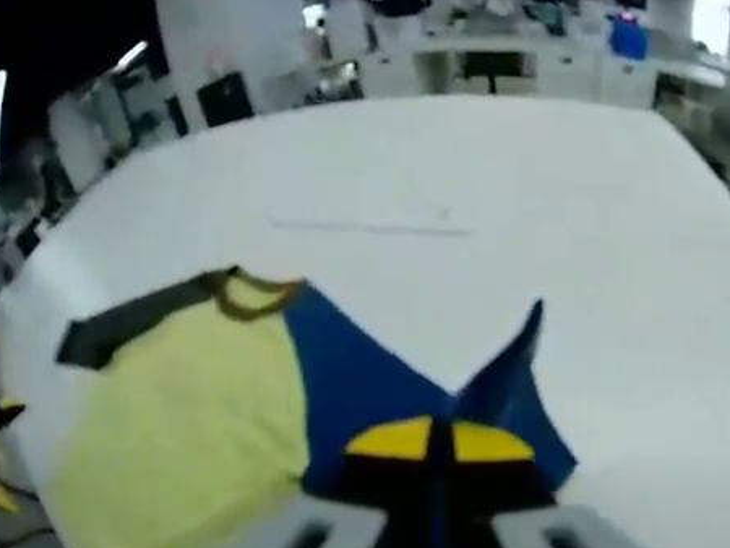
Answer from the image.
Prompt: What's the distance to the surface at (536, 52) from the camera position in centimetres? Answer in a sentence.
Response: The range from the camera to the surface at (536, 52) is 154.4 centimeters.

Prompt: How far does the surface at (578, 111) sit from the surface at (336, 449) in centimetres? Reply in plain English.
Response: Straight-line distance, the surface at (336, 449) to the surface at (578, 111): 81.9 centimeters.

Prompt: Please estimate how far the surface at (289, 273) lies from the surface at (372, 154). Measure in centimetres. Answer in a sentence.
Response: The vector from the surface at (289, 273) to the surface at (372, 154) has a length of 31.0 centimeters.

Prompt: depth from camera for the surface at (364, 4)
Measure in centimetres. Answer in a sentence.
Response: The depth of the surface at (364, 4) is 182.2 centimeters.

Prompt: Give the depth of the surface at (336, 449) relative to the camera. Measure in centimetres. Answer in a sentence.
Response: The surface at (336, 449) is at a depth of 23.4 centimeters.

